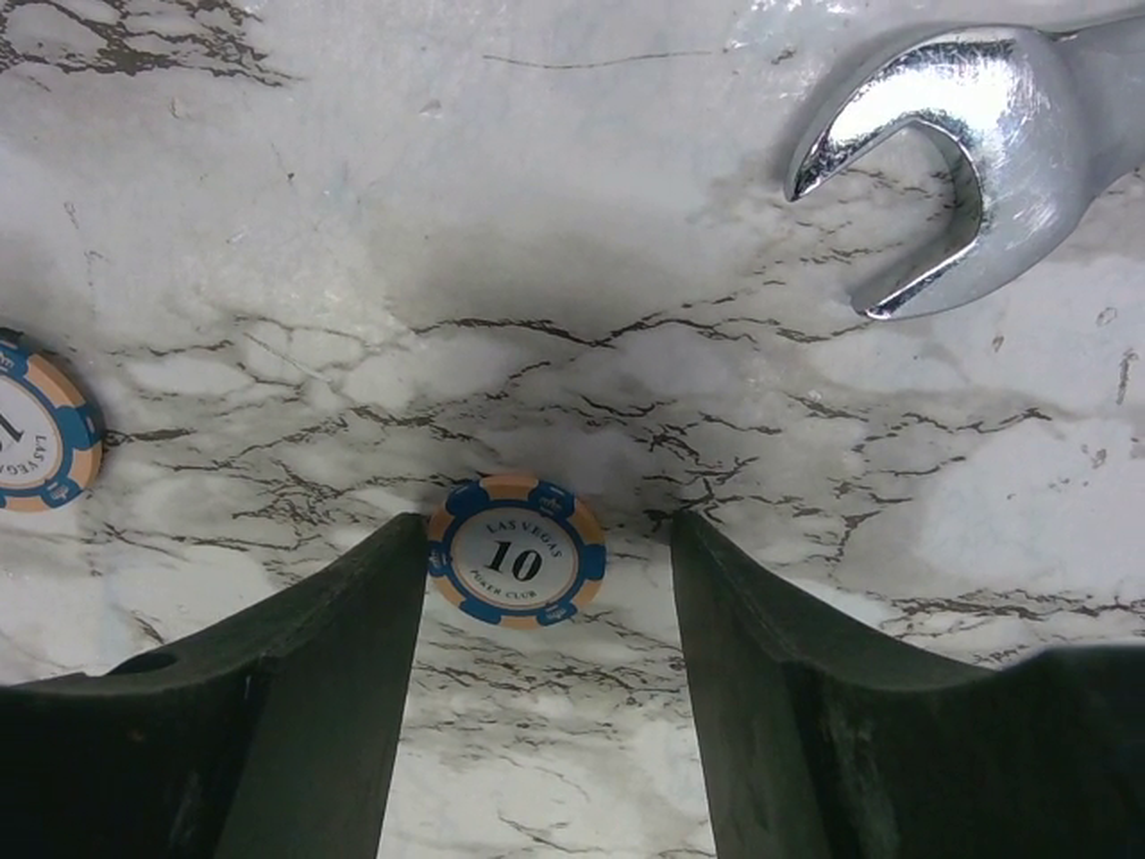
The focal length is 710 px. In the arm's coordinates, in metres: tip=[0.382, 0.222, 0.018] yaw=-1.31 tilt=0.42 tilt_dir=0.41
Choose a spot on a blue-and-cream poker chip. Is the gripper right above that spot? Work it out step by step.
Blue-and-cream poker chip: pixel (519, 555)
Going straight down, the gripper lands at: (549, 524)
Gap right in the picture ≈ -0.006 m
Gap up in the picture ≈ -0.009 m
Picture right, in the arm's axes = (cos(yaw), sin(yaw)) = (cos(-1.31), sin(-1.31)) = (0.258, -0.966)
Picture up, in the arm's axes = (-sin(yaw), cos(yaw)) = (0.966, 0.258)
Move = gap right · picture right + gap up · picture up = -0.006 · (0.258, -0.966) + (-0.009) · (0.966, 0.258) = (-0.010, 0.003) m
Goal = tip + move = (0.382, 0.222) + (-0.010, 0.003) = (0.372, 0.225) m
Length of the move = √((-0.010)² + 0.003²) = 0.010 m
Lined up (within 0.02 m)? 0.010 < 0.02, so yes
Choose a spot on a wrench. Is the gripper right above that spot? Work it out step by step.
Wrench: pixel (1031, 115)
Going straight down, the gripper lands at: (549, 524)
Gap right in the picture ≈ 0.075 m
Gap up in the picture ≈ 0.079 m
Picture right, in the arm's axes = (cos(yaw), sin(yaw)) = (cos(-1.31), sin(-1.31)) = (0.258, -0.966)
Picture up, in the arm's axes = (-sin(yaw), cos(yaw)) = (0.966, 0.258)
Move = gap right · picture right + gap up · picture up = 0.075 · (0.258, -0.966) + 0.079 · (0.966, 0.258) = (0.096, -0.052) m
Goal = tip + move = (0.382, 0.222) + (0.096, -0.052) = (0.478, 0.170) m
Length of the move = √(0.096² + (-0.052)²) = 0.109 m
Lined up (within 0.02 m)? 0.109 ≥ 0.02, so no
